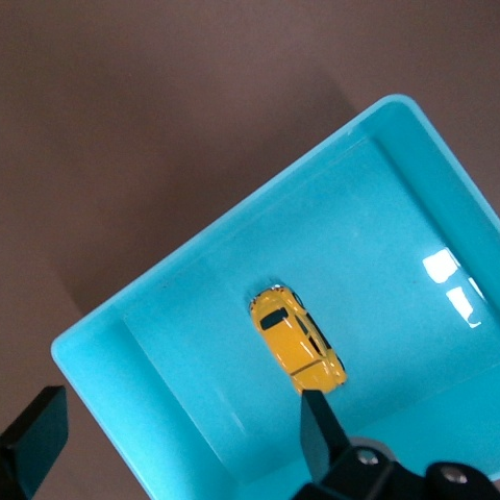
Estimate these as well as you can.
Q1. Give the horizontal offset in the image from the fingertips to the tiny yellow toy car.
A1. 3 inches right

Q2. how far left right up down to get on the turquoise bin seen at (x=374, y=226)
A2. 6 inches right, 2 inches up

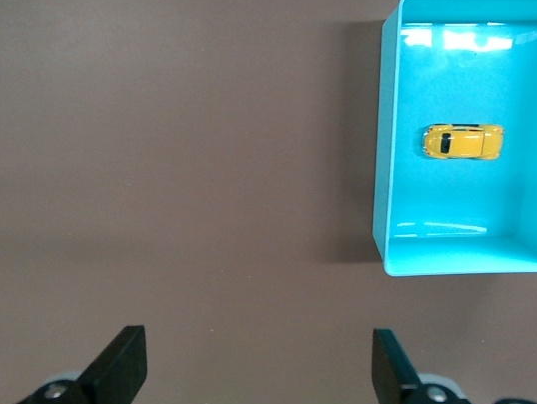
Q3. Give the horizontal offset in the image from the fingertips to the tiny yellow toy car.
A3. 9 inches right

